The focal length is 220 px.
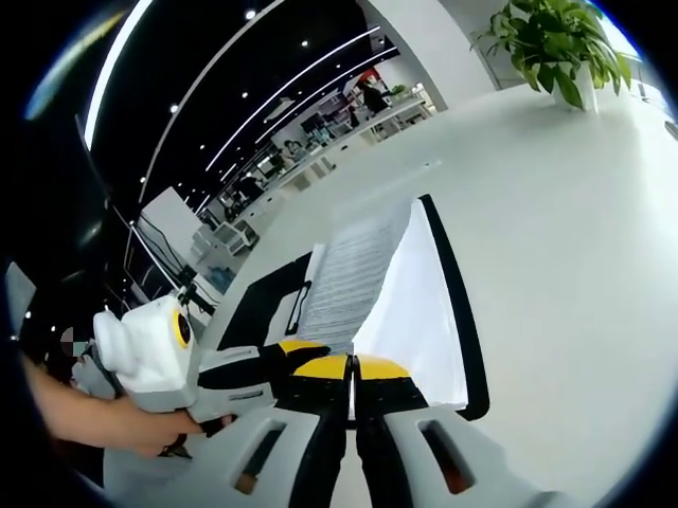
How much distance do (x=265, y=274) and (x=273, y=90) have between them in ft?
17.05

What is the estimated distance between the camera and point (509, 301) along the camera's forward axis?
0.15 m

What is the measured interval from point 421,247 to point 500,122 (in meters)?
0.47

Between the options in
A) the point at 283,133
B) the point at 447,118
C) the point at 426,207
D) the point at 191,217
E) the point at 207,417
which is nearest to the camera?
the point at 207,417

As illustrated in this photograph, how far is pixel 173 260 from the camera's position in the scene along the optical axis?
53.5cm

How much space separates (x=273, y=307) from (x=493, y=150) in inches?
19.76

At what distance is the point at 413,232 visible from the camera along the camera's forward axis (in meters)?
0.28

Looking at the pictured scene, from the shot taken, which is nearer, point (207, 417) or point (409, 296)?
point (207, 417)

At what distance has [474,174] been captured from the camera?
0.995 feet

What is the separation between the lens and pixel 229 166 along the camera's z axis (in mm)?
4798

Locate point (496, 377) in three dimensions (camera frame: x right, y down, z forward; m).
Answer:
(0.103, 0.082, 0.114)

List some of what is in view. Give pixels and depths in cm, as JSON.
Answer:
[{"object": "sheet", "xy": [413, 307], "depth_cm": 19.3}]

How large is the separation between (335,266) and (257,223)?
2.80 m

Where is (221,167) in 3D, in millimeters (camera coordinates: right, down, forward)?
(-3231, -2337, 4732)

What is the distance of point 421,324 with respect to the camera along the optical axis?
17.6 cm

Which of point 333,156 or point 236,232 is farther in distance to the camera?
point 236,232

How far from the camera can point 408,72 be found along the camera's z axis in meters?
4.54

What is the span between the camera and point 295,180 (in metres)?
2.90
